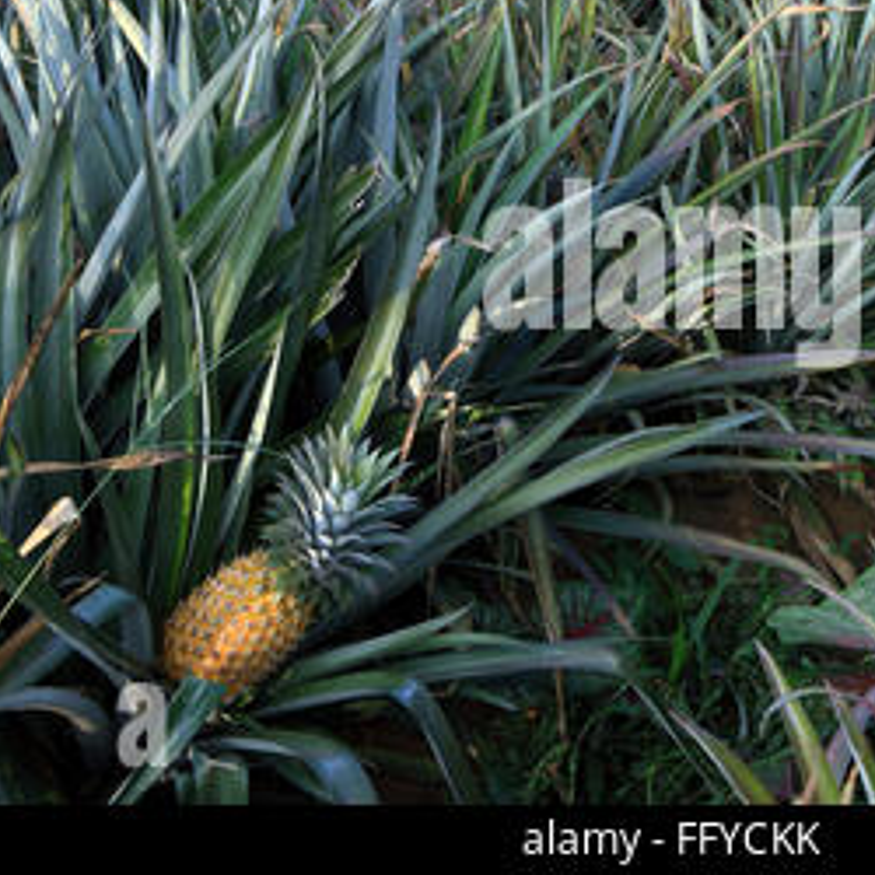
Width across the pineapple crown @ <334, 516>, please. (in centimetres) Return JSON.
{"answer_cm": 12.3}
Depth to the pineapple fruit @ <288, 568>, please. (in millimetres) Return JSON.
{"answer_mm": 2146}
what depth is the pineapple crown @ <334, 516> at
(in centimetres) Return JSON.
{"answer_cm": 214.7}
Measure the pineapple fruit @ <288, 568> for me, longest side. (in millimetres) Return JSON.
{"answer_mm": 280}
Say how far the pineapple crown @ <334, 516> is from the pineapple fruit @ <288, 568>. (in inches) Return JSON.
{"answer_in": 2.5}
